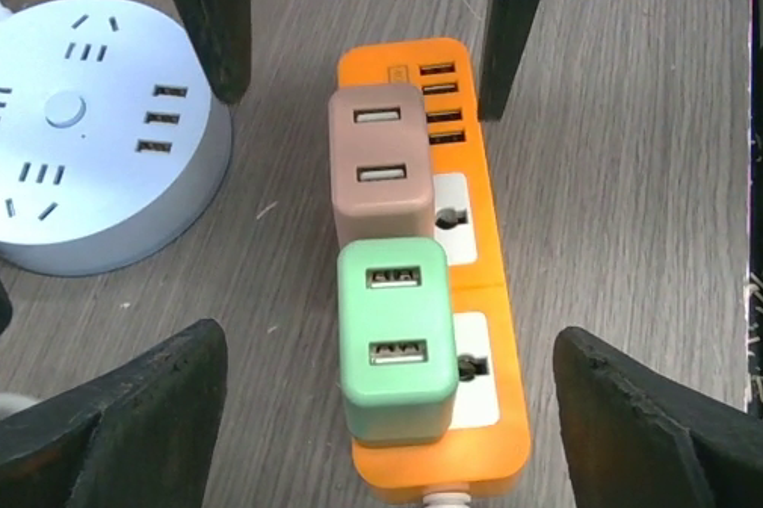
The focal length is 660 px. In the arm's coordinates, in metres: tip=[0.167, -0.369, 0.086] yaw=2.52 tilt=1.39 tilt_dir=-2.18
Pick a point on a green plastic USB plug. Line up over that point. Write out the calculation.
Green plastic USB plug: at (398, 357)
Spot straight below the gripper: (389, 338)
Gap right in the image: about 0.002 m
Gap up in the image: about -0.007 m
Image right, in the arm's axes = (cos(yaw), sin(yaw)) = (cos(2.52), sin(2.52)) = (-0.813, 0.582)
Image up, in the arm's axes = (-sin(yaw), cos(yaw)) = (-0.582, -0.813)
Move = gap right * image right + gap up * image up = 0.002 * (-0.813, 0.582) + (-0.007) * (-0.582, -0.813) = (0.002, 0.007) m
Goal = tip + move = (0.167, -0.369) + (0.002, 0.007) = (0.169, -0.362) m
Length of the move = sqrt(0.002^2 + 0.007^2) = 0.007 m
Lined up before the move (within 0.02 m)? 0.007 < 0.02, so yes
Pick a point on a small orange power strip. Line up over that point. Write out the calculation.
Small orange power strip: at (478, 458)
Spot straight below the gripper: (389, 338)
Gap right in the image: about 0.020 m
Gap up in the image: about -0.019 m
Image right, in the arm's axes = (cos(yaw), sin(yaw)) = (cos(2.52), sin(2.52)) = (-0.813, 0.582)
Image up, in the arm's axes = (-sin(yaw), cos(yaw)) = (-0.582, -0.813)
Move = gap right * image right + gap up * image up = 0.020 * (-0.813, 0.582) + (-0.019) * (-0.582, -0.813) = (-0.005, 0.027) m
Goal = tip + move = (0.167, -0.369) + (-0.005, 0.027) = (0.162, -0.342) m
Length of the move = sqrt((-0.005)^2 + 0.027^2) = 0.027 m
Lined up before the move (within 0.02 m)? 0.027 >= 0.02, so no
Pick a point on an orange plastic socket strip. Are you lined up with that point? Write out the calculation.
Orange plastic socket strip: at (429, 62)
Spot straight below the gripper: (389, 338)
Gap right in the image: about 0.011 m
Gap up in the image: about 0.121 m
Image right, in the arm's axes = (cos(yaw), sin(yaw)) = (cos(2.52), sin(2.52)) = (-0.813, 0.582)
Image up, in the arm's axes = (-sin(yaw), cos(yaw)) = (-0.582, -0.813)
Move = gap right * image right + gap up * image up = 0.011 * (-0.813, 0.582) + 0.121 * (-0.582, -0.813) = (-0.079, -0.092) m
Goal = tip + move = (0.167, -0.369) + (-0.079, -0.092) = (0.088, -0.461) m
Length of the move = sqrt((-0.079)^2 + (-0.092)^2) = 0.121 m
Lined up (within 0.02 m)? 0.121 >= 0.02, so no
